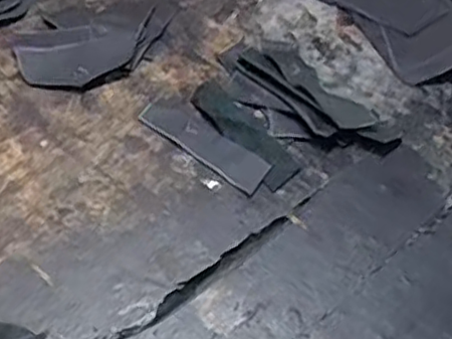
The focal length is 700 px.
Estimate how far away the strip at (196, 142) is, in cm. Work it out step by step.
Edge pixels: (147, 105), (262, 182)
Physical size ≈ 10.3 cm
Apparent size = √((262 - 147)² + (182 - 105)²) = 138 px
Distance from the camera = focal length × physical size / apparent size = 700 × 10.3 / 138 = 52.2 cm
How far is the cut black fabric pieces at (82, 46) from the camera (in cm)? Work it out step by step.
Edge pixels: (15, 60), (173, 15)
Physical size ≈ 13.3 cm
Apparent size = √((173 - 15)² + (60 - 15)²) = 164 px
Distance from the camera = focal length × physical size / apparent size = 700 × 13.3 / 164 = 56.8 cm
